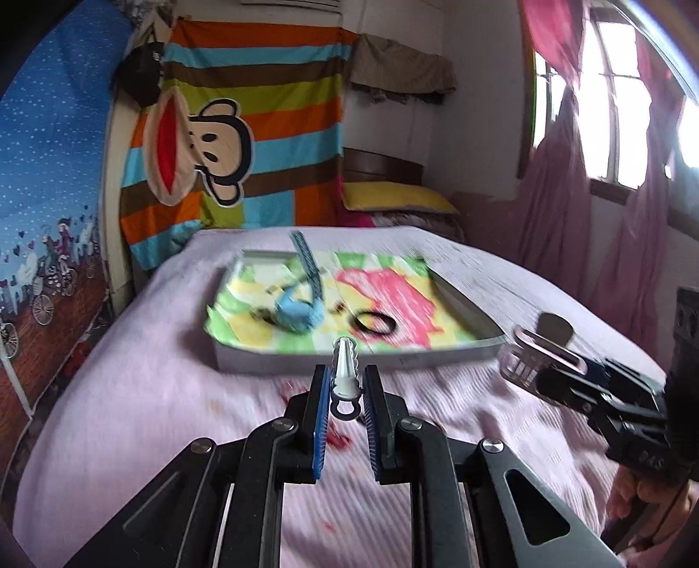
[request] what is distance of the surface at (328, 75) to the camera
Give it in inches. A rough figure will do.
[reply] 50 inches
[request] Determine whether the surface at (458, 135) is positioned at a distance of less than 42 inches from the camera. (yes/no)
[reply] no
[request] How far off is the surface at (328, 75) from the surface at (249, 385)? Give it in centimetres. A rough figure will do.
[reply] 189 centimetres
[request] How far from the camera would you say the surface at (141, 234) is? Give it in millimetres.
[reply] 1022 millimetres
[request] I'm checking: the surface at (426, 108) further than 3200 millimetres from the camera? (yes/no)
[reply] no
